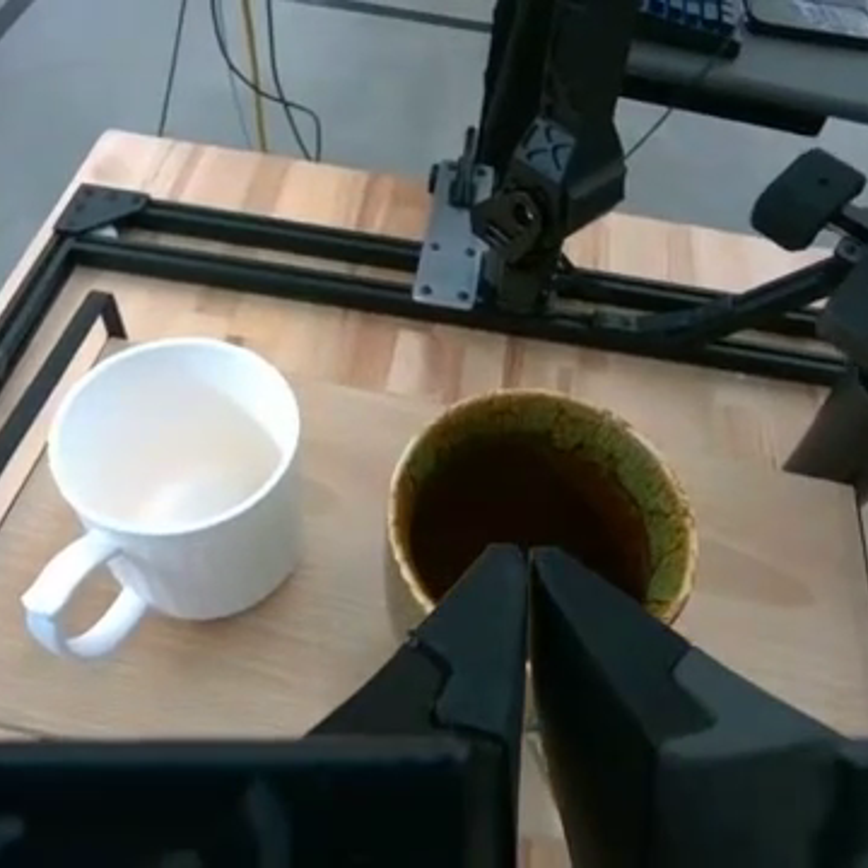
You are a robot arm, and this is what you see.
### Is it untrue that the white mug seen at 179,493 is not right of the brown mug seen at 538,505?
no

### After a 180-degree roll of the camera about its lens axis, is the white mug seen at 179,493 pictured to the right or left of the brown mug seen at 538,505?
right

